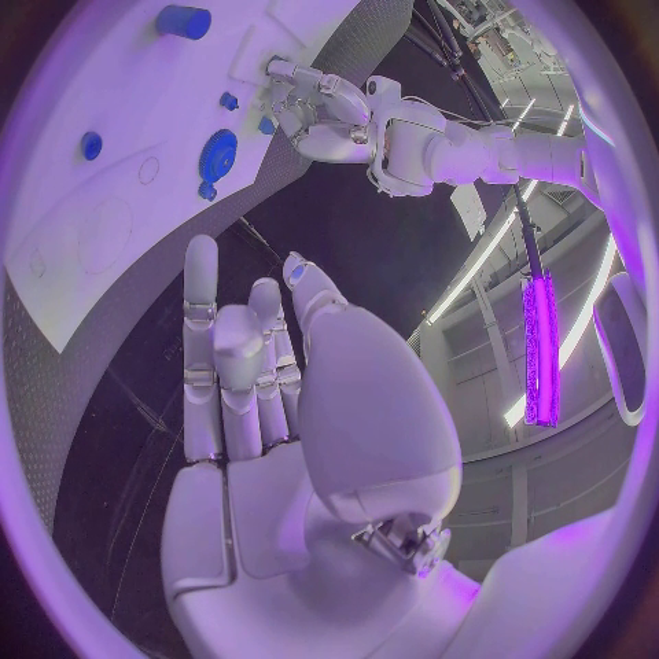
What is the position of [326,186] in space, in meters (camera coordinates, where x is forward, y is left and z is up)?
(0.861, -0.014, 0.600)

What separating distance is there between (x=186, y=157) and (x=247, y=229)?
89.2cm

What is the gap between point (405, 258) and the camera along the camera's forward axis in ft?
3.33

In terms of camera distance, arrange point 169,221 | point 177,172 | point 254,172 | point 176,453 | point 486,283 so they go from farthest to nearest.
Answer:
1. point 486,283
2. point 176,453
3. point 254,172
4. point 169,221
5. point 177,172

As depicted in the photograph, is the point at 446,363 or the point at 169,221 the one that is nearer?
the point at 169,221

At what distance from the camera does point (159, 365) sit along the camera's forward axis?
1.839 ft

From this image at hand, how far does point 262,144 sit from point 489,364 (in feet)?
10.92

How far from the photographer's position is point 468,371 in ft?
8.07

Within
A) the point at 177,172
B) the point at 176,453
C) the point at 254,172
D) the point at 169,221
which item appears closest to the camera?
the point at 177,172

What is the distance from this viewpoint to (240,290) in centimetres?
89.0

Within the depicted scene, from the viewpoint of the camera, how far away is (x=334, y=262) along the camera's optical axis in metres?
1.05

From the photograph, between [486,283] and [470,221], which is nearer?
[470,221]

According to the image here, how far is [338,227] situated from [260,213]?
17.58 inches

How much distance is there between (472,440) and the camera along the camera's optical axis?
6.423 feet

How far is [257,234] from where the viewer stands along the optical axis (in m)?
0.98

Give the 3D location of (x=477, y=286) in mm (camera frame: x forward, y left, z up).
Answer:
(2031, -2142, 478)

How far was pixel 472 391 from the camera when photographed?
7.691 feet

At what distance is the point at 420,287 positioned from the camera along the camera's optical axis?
1090 mm

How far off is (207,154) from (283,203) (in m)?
0.86

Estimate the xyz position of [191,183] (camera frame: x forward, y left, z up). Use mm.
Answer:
(169, 165, 146)

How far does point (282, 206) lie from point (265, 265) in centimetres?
28.5

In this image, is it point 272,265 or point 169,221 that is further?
point 272,265

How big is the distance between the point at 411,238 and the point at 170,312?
1266mm
